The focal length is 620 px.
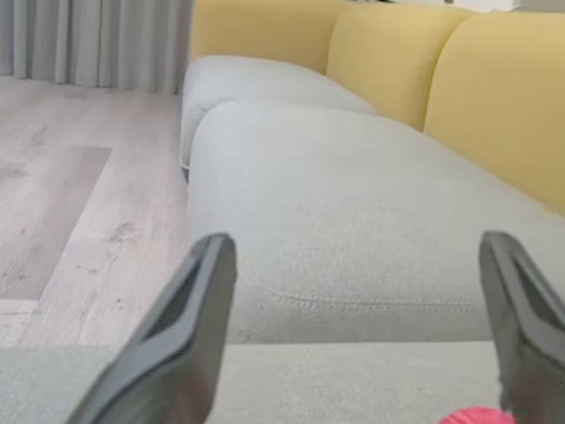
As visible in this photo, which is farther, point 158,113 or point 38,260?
point 158,113

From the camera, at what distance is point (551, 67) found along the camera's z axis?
43.27 inches

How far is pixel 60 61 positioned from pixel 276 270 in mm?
3141

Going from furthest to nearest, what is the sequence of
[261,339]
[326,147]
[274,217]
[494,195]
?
[326,147], [494,195], [274,217], [261,339]

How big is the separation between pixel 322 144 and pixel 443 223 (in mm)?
385

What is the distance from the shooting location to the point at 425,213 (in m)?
0.774

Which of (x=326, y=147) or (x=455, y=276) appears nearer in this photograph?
(x=455, y=276)

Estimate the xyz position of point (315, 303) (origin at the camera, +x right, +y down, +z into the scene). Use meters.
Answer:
(0.033, 0.088, 0.597)

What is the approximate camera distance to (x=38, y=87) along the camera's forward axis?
3191 millimetres

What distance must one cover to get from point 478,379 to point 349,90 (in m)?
1.976

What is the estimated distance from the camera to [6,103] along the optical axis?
2757 mm

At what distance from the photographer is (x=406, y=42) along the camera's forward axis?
1773 millimetres

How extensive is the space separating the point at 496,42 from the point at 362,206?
76.5cm

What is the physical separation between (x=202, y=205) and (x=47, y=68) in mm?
2804

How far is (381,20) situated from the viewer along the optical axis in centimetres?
205.3

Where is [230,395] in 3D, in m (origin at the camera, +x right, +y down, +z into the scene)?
(-0.029, 0.105, 0.362)

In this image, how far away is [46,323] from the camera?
44.30 inches

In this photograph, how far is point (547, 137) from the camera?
107.8 centimetres

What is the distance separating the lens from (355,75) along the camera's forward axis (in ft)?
7.403

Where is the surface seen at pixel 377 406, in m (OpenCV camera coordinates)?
(0.056, 0.114, 0.358)

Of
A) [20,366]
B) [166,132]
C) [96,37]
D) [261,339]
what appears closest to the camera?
[20,366]

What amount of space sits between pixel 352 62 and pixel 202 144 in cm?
117.3

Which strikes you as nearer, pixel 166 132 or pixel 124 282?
pixel 124 282
